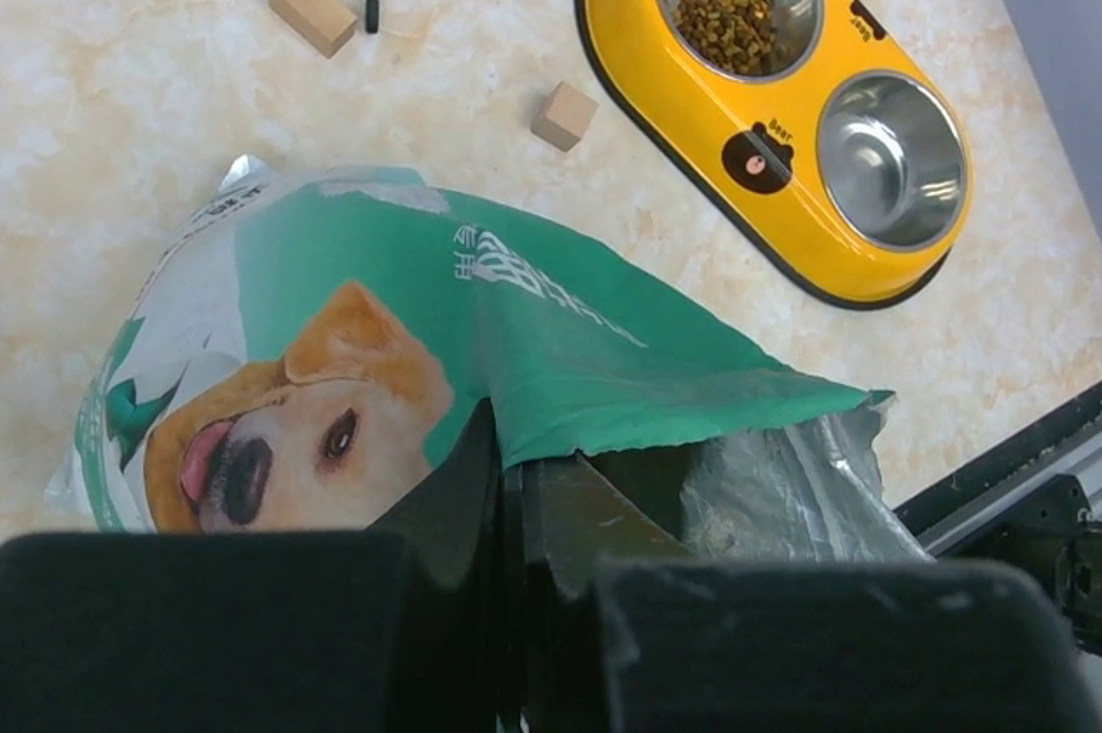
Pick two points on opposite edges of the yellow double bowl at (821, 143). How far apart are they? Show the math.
Real size ~ 18.6 cm
Opposite edges: (688, 174), (862, 7)
Apparent size = sqrt((862 - 688)**2 + (174 - 7)**2) = 241 px
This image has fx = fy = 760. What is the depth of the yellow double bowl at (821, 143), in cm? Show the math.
Depth = focal length * real size / apparent size = 760 * 18.6 / 241 = 58.7 cm
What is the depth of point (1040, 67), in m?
0.680
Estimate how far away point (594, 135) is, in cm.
54.0
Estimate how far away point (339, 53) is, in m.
0.492
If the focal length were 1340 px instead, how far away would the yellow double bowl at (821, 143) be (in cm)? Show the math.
Depth = focal length * real size / apparent size = 1340 * 18.6 / 241 = 103.4 cm
